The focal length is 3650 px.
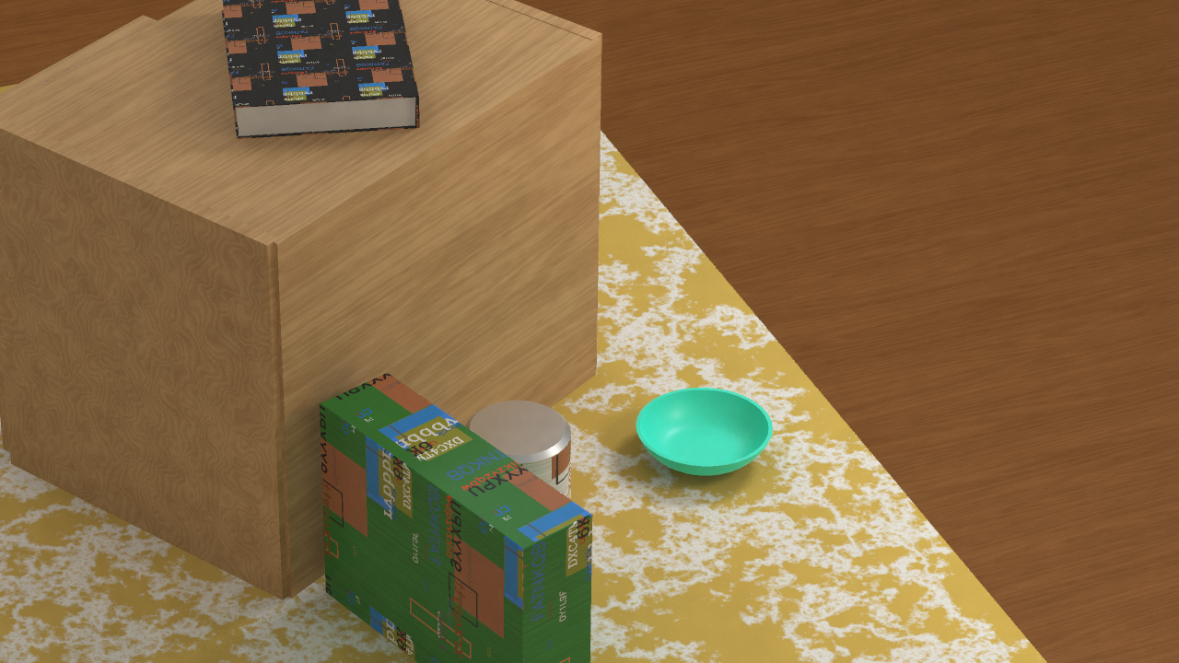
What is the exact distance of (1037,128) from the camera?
4.626 metres

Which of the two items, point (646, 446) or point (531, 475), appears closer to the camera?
point (531, 475)

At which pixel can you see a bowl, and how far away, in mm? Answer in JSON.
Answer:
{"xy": [704, 430], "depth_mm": 2694}

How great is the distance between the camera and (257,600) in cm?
252.4

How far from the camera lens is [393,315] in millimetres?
2507

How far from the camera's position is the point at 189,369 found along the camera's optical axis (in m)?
2.474

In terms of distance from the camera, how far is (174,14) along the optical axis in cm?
262.2

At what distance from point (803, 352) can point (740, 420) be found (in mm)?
1511

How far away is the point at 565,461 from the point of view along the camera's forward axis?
2.506m

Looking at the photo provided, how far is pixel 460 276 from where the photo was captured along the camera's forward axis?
255.9 cm

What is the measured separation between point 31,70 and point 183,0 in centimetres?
26.3

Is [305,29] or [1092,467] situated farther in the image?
[1092,467]

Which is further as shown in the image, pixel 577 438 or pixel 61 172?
pixel 577 438

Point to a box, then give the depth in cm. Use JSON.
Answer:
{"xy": [449, 536], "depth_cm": 237.6}

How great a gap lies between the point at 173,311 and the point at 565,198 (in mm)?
329

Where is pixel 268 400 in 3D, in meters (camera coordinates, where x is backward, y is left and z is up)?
(-2.435, 0.214, -0.046)

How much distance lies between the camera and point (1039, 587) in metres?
3.833

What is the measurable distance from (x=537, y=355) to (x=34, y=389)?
1.206 feet

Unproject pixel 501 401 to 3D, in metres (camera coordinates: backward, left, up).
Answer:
(-2.663, 0.064, -0.051)
